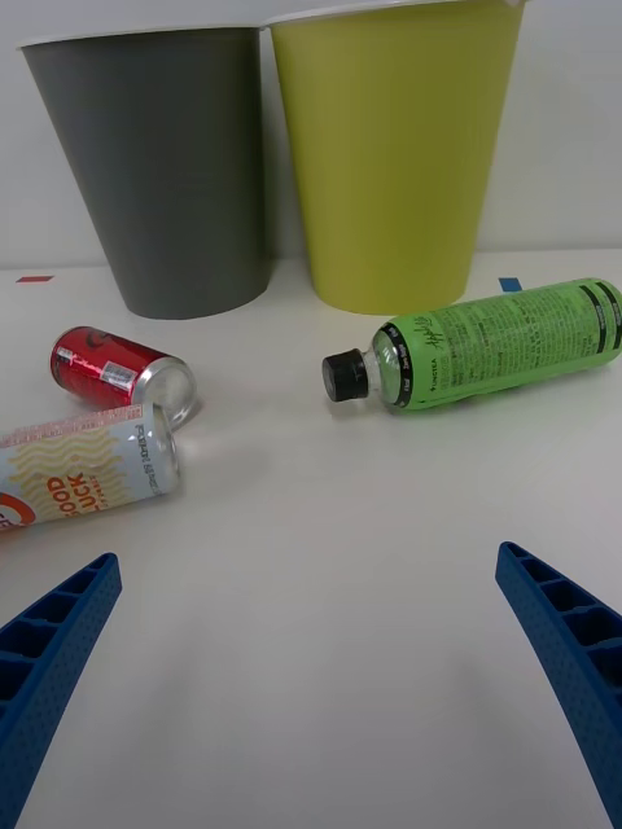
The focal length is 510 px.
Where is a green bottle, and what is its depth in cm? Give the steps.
Pixel: (491, 345)
Opposite edges: (464, 303), (485, 394)
Size in the image = sqrt((485 - 464)**2 + (394 - 303)**2) = 93 px
True size ~ 6.1 cm
Distance from the camera = focal length * true size / size in the image = 510 * 6.1 / 93 = 33.5 cm
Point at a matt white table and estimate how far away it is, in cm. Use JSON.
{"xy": [337, 623], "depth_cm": 22.3}
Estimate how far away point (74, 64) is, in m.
0.369
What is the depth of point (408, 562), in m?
0.246
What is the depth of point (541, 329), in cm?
32.2
